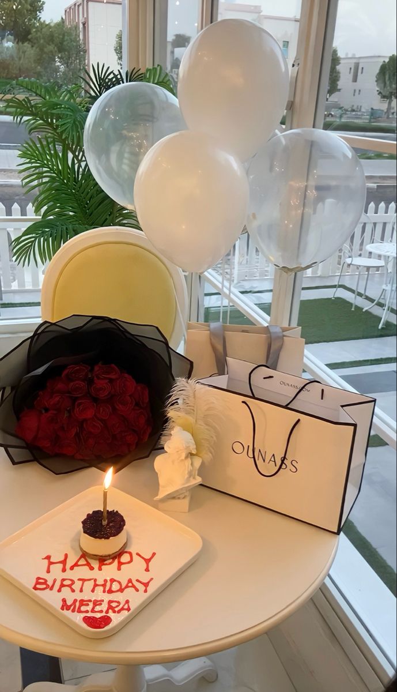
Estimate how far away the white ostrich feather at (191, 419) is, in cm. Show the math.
Edge pixels: (179, 378), (207, 462)
True size ≈ 15.8 cm
Size in the image = √((207 − 179)² + (462 − 378)²) = 89 px
Focal length ≈ 540 px
Distance = focal length × true size ÷ size in the image = 540 × 15.8 ÷ 89 = 95.9 cm
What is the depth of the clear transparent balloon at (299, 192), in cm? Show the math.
Edge pixels: (305, 128), (305, 270)
True size ≈ 29.6 cm
Size in the image = 270 − 128 = 142 px
Distance = focal length × true size ÷ size in the image = 540 × 29.6 ÷ 142 = 112.6 cm
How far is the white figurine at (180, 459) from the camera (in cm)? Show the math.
Edge pixels: (177, 426), (179, 497)
True size ≈ 12.0 cm
Size in the image = √((179 − 177)² + (497 − 426)²) = 71 px
Distance = focal length × true size ÷ size in the image = 540 × 12.0 ÷ 71 = 91.3 cm
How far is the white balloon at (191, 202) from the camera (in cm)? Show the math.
Edge pixels: (191, 131), (191, 273)
True size ≈ 27.2 cm
Size in the image = 273 − 131 = 142 px
Distance = focal length × true size ÷ size in the image = 540 × 27.2 ÷ 142 = 103.4 cm
